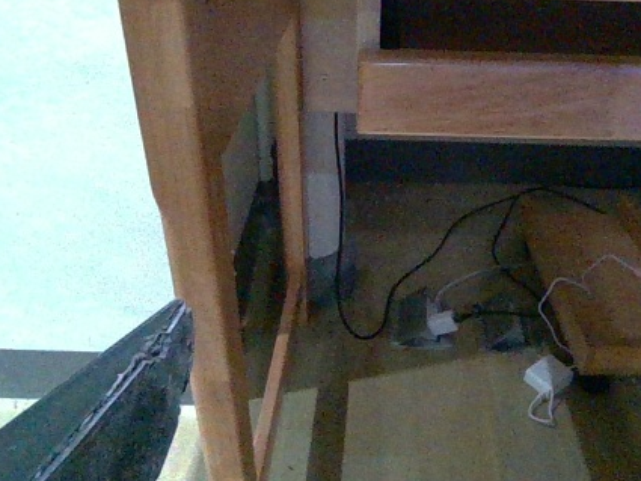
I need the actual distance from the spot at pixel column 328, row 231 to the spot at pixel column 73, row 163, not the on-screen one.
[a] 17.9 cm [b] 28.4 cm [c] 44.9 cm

[c]

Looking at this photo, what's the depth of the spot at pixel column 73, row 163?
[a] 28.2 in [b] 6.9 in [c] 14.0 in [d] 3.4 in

[a]

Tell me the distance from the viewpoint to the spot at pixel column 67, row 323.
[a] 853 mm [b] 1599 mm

[a]

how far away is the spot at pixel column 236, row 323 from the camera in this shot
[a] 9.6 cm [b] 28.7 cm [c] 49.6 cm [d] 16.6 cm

[c]

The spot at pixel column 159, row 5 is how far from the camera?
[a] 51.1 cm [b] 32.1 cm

[b]

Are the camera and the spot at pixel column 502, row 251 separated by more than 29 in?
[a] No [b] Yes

[b]

